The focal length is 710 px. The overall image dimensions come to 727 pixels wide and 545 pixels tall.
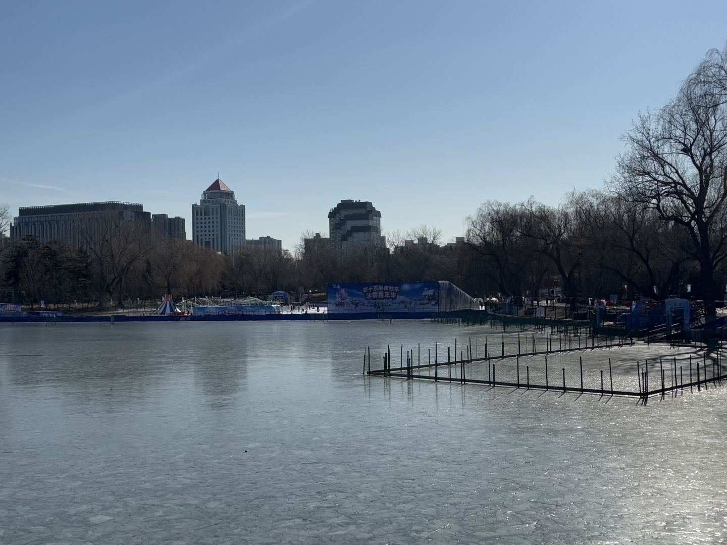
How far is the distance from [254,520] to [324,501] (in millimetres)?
1421

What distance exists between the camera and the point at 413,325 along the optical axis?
222ft

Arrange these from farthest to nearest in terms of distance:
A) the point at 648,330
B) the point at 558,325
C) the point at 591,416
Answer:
the point at 558,325 → the point at 648,330 → the point at 591,416

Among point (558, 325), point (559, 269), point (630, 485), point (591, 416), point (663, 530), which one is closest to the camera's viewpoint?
point (663, 530)

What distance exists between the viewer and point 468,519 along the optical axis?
11242 mm

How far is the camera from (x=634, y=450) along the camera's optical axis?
1535 cm

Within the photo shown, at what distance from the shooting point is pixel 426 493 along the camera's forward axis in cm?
1262

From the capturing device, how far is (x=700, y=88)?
45.7m

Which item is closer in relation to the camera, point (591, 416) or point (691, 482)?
point (691, 482)

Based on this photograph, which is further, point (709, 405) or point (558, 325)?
point (558, 325)

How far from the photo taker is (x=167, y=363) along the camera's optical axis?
34500mm

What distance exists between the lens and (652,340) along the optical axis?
4428cm

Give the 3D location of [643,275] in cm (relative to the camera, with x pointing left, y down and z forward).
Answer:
(-3069, 36, 7788)

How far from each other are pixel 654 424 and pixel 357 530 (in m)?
10.5

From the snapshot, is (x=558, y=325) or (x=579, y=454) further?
(x=558, y=325)

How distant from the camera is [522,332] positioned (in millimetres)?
56031

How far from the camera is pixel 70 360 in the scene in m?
37.0

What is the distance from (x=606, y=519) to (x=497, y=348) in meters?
29.6

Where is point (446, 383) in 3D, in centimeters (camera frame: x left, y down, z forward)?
(-306, 410, 2616)

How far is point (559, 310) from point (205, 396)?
6144 centimetres

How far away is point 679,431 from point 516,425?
3.89 metres

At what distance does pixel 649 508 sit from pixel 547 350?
89.1ft

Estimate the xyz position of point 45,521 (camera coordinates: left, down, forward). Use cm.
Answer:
(515, 402, 1149)
